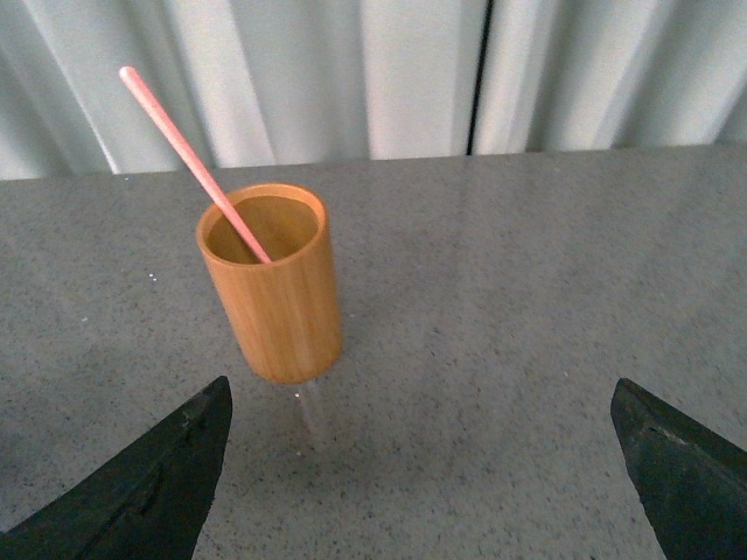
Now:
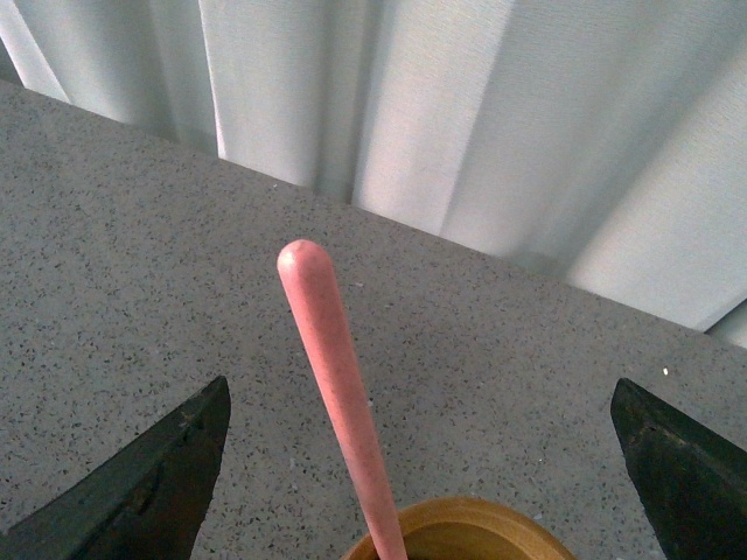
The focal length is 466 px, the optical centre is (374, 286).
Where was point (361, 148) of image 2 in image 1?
[204, 129]
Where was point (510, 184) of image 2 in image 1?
[299, 113]
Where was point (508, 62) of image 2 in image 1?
[253, 39]
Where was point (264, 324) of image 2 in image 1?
[180, 240]
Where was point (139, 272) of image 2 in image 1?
[88, 243]
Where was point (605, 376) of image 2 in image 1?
[394, 195]
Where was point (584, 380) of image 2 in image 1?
[382, 201]
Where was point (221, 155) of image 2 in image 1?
[115, 171]
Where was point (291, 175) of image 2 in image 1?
[167, 166]
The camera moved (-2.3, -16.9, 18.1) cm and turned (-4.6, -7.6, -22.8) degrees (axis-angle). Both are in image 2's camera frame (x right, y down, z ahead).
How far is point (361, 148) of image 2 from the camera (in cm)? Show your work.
Same point in image 1: (204, 129)
Lens distortion: small
Without the rotation = (204, 129) rotated by (4.6, 7.6, 22.8) degrees = (346, 50)
Disparity in y = 50 - 148 = -98 px
Pixels from centre = 50 - 286 = -236 px
Depth = (focal length * move down - pixels from centre * move ahead) / disparity = (466 * (-16.9) - (-236) * 18.1) / (-98) = (-7875.4 - (-4271.6)) / (-98) = -3603.8 / (-98) = 36.8 cm
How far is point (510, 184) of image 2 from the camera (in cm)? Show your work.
Same point in image 1: (299, 113)
Lens distortion: small
Without the rotation = (299, 113) rotated by (4.6, 7.6, 22.8) degrees = (441, 66)
Disparity in y = 66 - 184 = -118 px
Pixels from centre = 66 - 286 = -220 px
Depth = (focal length * move down - pixels from centre * move ahead) / disparity = (466 * (-16.9) - (-220) * 18.1) / (-118) = (-7875.4 - (-3982)) / (-118) = -3893.4 / (-118) = 33.0 cm
